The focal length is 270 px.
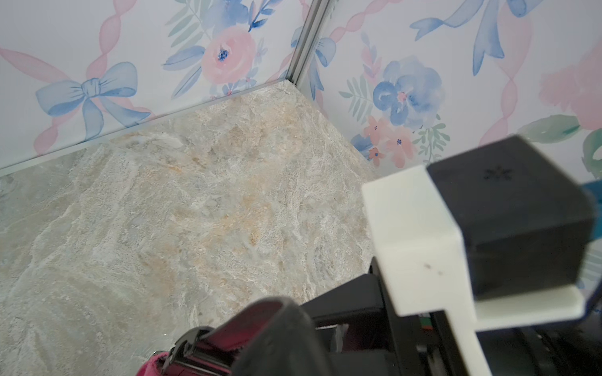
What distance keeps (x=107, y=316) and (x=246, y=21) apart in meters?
0.534

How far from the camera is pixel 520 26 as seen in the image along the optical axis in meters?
0.493

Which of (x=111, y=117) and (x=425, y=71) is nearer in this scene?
(x=111, y=117)

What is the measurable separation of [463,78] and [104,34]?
0.631 meters

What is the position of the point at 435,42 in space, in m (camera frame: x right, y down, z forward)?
(0.267, -0.272, 0.576)

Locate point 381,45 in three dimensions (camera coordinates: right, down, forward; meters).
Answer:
(0.179, -0.301, 0.642)

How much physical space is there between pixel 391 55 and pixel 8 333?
77.7cm

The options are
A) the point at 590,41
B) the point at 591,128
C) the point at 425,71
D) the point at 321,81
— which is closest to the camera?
the point at 590,41

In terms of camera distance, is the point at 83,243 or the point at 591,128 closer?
the point at 83,243

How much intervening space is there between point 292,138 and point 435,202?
579 mm

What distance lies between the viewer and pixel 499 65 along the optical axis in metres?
0.530

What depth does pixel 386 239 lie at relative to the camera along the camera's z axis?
0.205 feet

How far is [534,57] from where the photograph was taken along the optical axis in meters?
0.497

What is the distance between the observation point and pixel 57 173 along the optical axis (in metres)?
0.381

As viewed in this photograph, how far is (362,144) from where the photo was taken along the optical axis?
77.5 centimetres

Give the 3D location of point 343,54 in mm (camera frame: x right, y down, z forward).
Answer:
(105, -314, 706)

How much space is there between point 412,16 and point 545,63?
24.2 centimetres

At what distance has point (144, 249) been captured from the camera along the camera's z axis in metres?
0.372

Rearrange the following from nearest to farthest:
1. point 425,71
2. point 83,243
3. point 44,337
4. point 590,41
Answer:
1. point 44,337
2. point 83,243
3. point 590,41
4. point 425,71

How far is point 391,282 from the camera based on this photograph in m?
0.064

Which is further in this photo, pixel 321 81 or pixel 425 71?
pixel 321 81

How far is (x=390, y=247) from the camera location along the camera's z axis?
0.060 metres

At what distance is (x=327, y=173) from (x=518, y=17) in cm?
40.0
